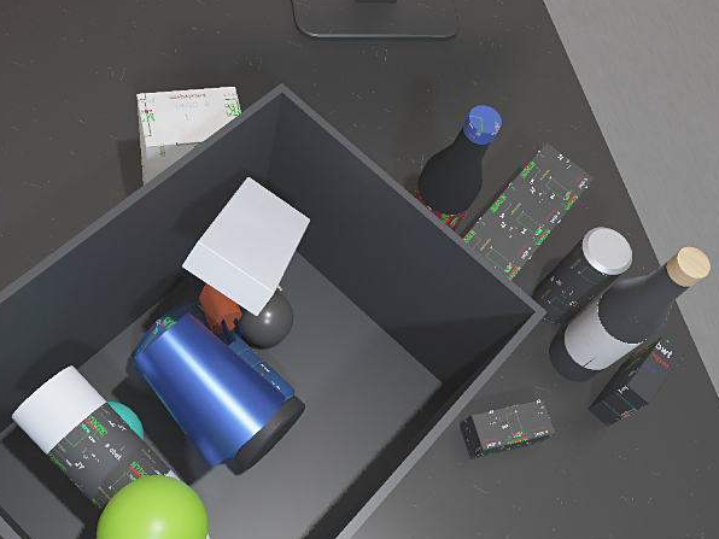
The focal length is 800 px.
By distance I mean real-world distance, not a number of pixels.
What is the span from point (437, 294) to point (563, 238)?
290 millimetres

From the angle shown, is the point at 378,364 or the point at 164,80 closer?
the point at 378,364

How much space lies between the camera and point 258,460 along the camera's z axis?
748 mm

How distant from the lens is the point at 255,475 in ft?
2.494

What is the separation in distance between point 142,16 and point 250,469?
1.878 ft

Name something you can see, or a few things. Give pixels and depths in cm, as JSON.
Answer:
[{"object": "cup", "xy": [208, 388], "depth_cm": 61.5}, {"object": "box", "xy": [507, 428], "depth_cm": 79.7}, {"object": "bottle", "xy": [112, 464], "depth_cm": 60.0}]

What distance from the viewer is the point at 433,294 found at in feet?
2.433

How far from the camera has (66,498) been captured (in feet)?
2.350

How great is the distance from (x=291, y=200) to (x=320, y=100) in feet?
0.714

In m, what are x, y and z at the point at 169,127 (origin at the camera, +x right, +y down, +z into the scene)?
(-0.174, -0.130, 0.733)

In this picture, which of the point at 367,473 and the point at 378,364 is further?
the point at 378,364

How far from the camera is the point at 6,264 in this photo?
80.7 cm

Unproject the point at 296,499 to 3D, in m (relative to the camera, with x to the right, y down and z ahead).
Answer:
(-0.061, 0.221, 0.758)

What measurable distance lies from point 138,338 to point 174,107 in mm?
231

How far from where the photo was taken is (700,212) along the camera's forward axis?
2.051 m

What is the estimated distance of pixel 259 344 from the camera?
795mm

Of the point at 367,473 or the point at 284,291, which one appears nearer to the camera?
the point at 367,473

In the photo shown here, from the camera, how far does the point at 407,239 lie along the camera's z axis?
712 millimetres
